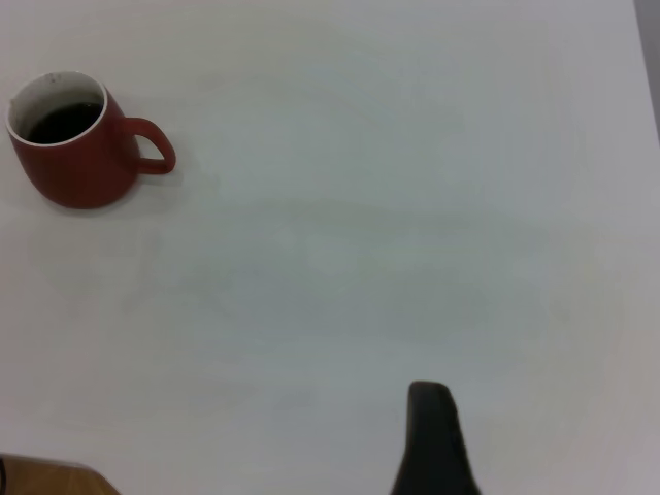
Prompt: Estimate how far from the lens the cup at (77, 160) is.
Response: ~19.7 in

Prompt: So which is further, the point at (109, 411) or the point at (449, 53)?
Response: The point at (449, 53)

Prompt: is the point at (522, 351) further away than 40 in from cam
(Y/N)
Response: N

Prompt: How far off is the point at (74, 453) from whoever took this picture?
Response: ~18.1 in

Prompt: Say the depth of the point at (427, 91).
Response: ~25.0 in

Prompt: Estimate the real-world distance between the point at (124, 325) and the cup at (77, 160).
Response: ~5.4 in

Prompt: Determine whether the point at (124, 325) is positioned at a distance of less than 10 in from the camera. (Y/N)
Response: N

